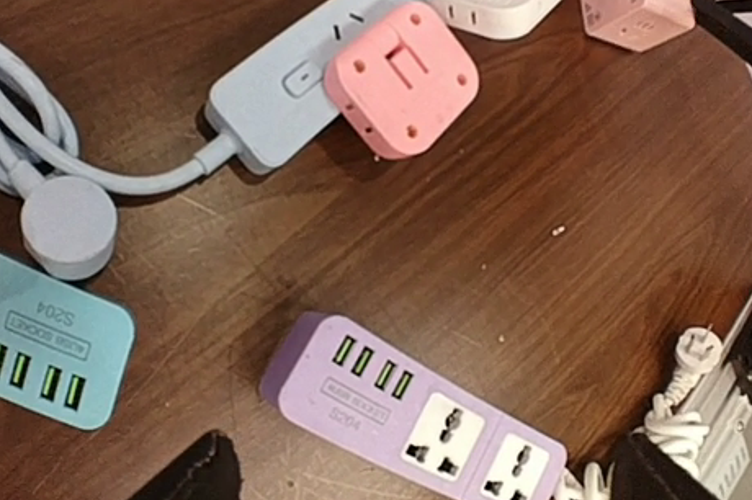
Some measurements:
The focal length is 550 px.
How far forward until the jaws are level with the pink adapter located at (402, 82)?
6.7 inches
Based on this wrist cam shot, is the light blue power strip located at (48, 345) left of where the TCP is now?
yep
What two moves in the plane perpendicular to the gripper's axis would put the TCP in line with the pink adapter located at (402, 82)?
left 0.4 inches; up 1.1 inches
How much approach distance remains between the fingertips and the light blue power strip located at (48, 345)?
2.2 inches
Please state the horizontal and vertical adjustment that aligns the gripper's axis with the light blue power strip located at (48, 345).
left 5.2 inches; down 1.2 inches
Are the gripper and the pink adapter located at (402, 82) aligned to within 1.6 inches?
yep
